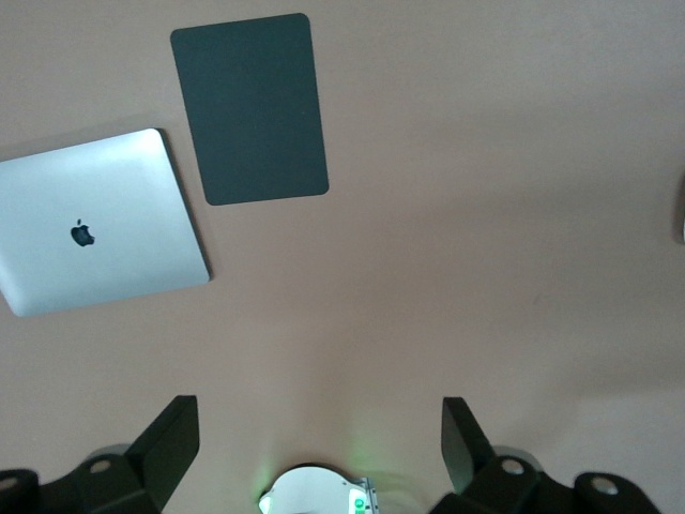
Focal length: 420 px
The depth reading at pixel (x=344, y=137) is 51.5 cm.
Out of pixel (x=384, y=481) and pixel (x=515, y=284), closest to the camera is pixel (x=515, y=284).
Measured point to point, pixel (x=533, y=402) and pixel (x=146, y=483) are 66.5 cm apart.
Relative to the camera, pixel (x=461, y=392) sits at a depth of 65.0 cm.
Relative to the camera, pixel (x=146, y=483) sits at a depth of 11.4 cm.
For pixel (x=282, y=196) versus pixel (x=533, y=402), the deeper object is pixel (x=533, y=402).
